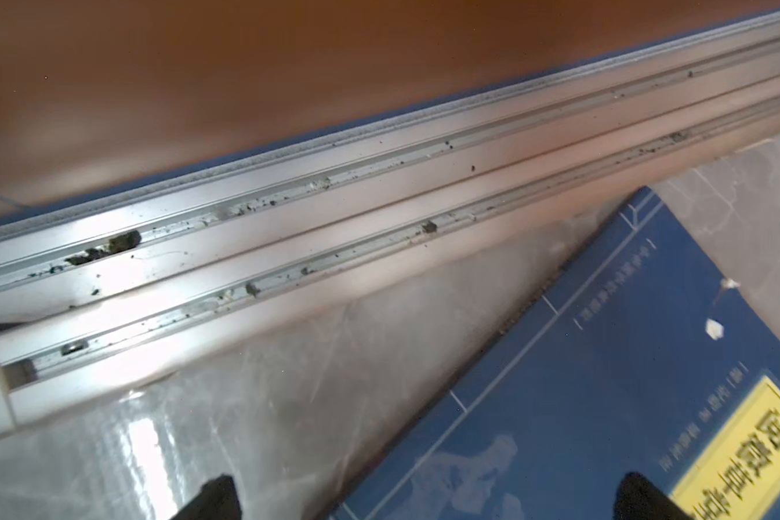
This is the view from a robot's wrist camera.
* **finger alignment to the aluminium rail at column 309, row 205:** left 0.046 m, up 0.041 m
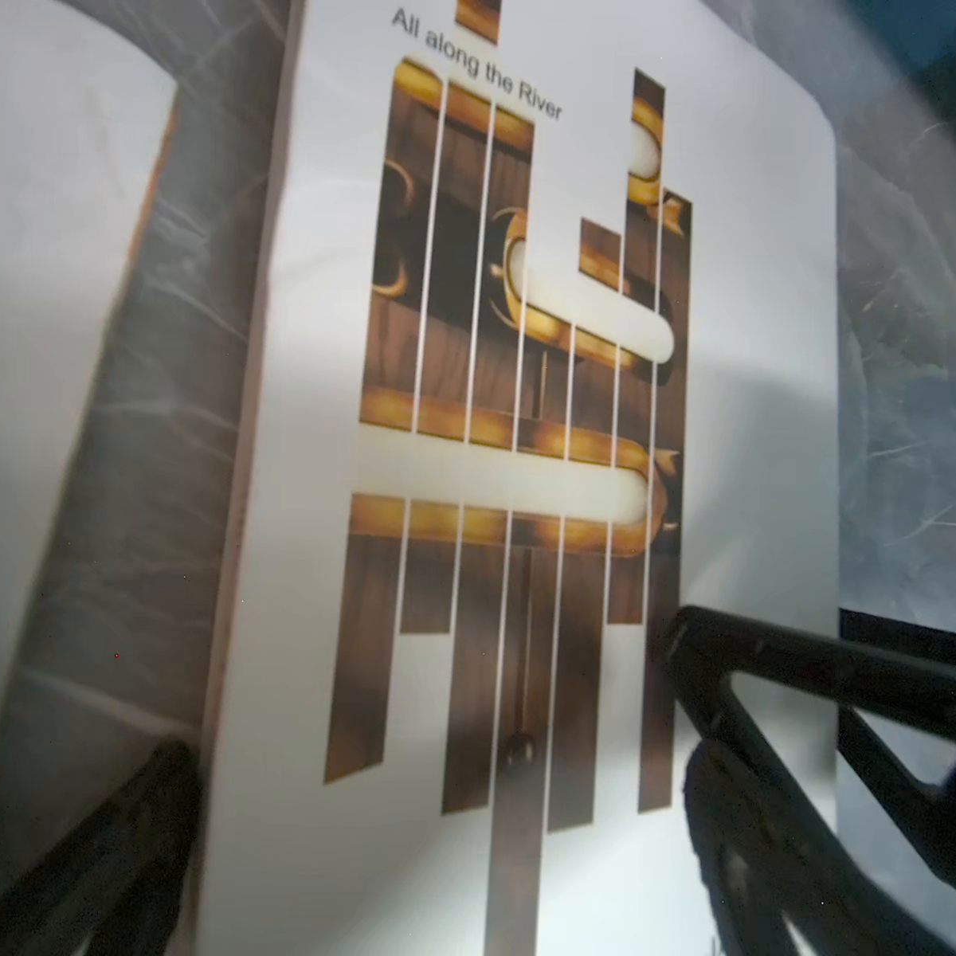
* **finger alignment to the cover at column 297, row 661:** left 0.023 m, up 0.023 m
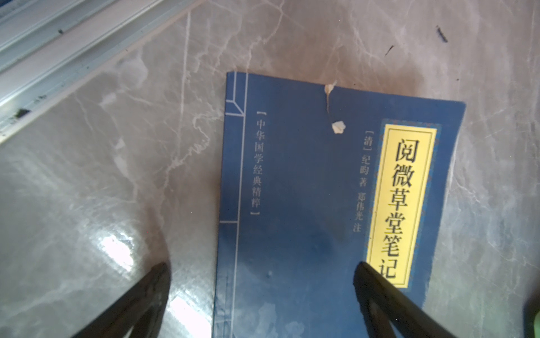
* **finger alignment to the yellow label at column 403, row 198:** right 0.083 m, up 0.022 m
